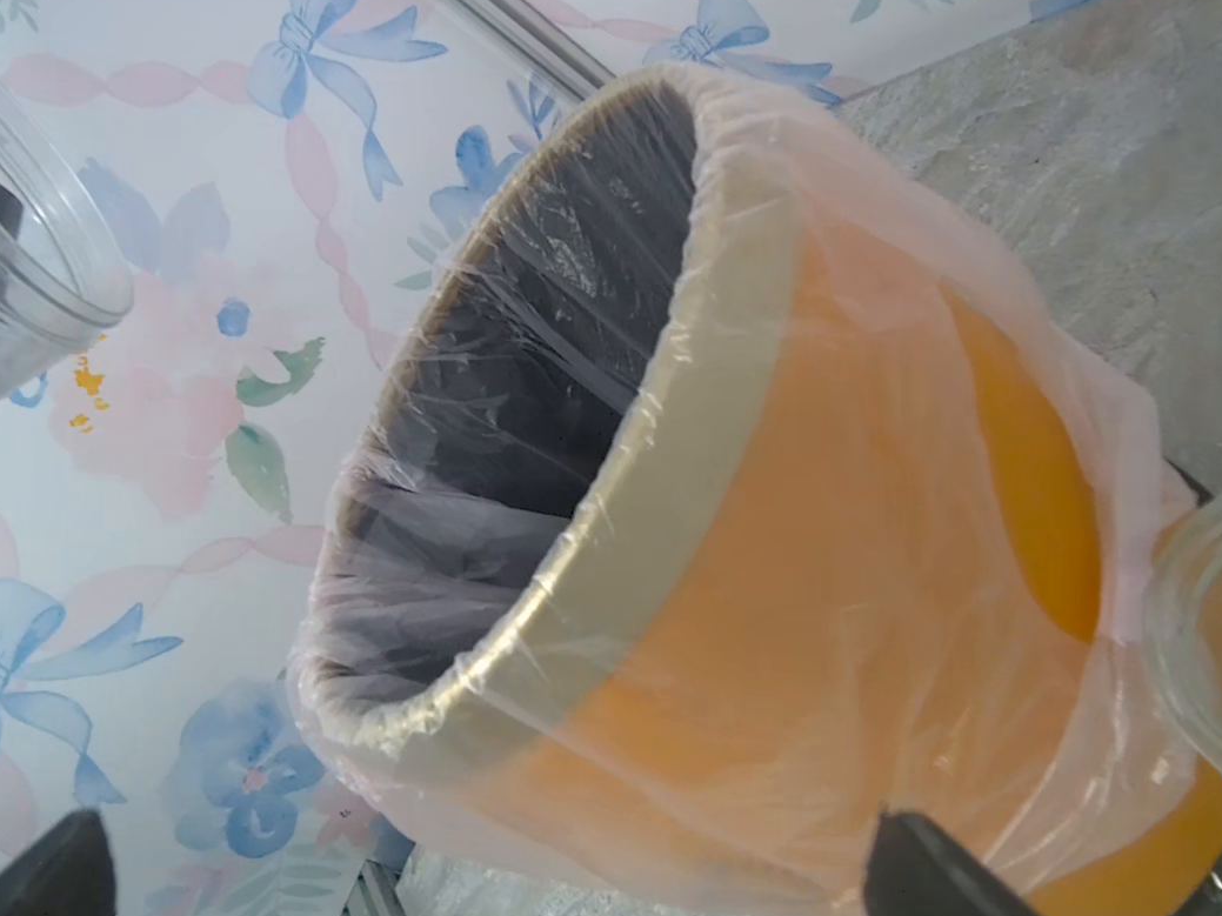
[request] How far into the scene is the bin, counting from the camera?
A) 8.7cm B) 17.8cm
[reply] B
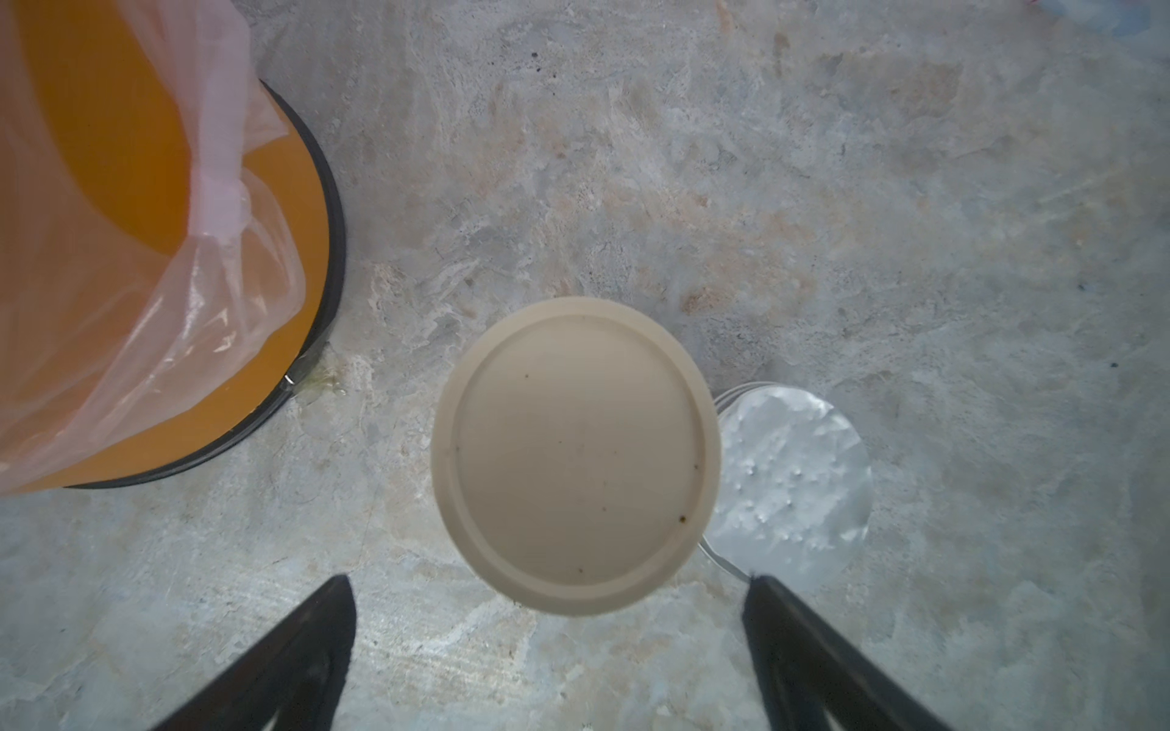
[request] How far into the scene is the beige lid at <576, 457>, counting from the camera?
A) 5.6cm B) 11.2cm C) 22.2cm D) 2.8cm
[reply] B
